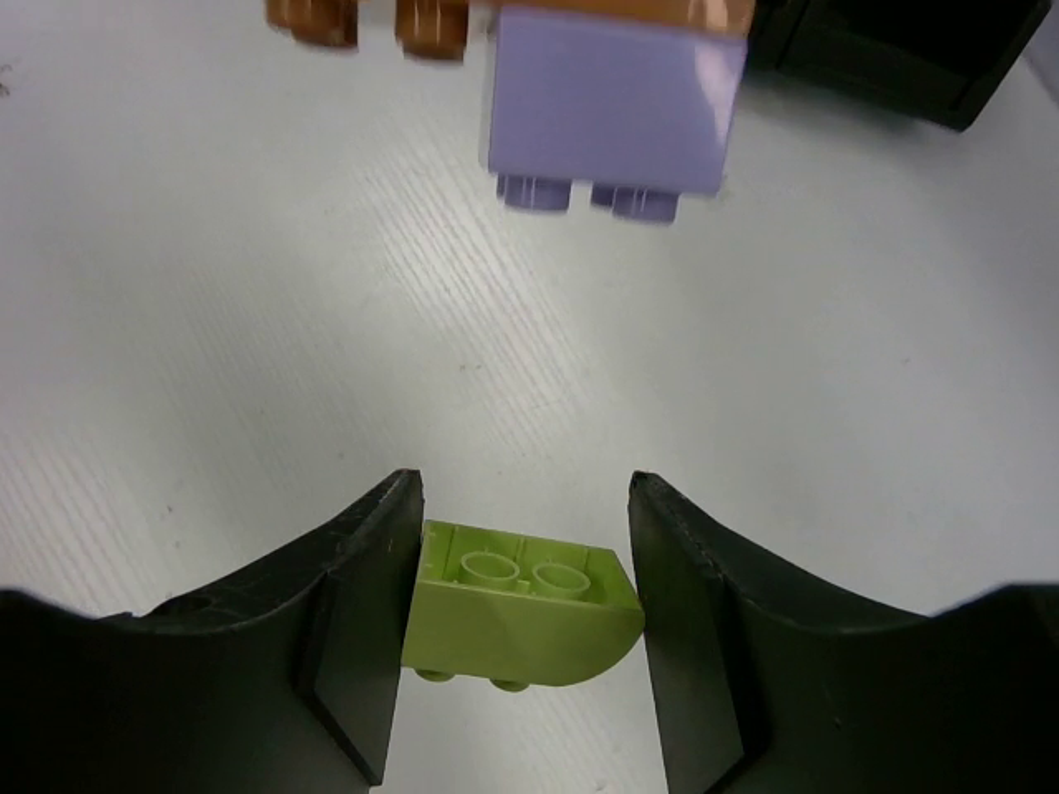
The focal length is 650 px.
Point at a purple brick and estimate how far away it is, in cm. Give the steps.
Location: (619, 106)
Endpoints: (493, 98), (727, 134)
Size in the image = sqrt((727 - 493)^2 + (134 - 98)^2) = 237 px
Real size ≈ 3.0 cm
Depth = focal length * real size / size in the image = 650 * 3.0 / 237 = 8.2 cm
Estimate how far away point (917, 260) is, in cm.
37.3
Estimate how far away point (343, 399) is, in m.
0.294
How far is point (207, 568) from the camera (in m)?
0.268
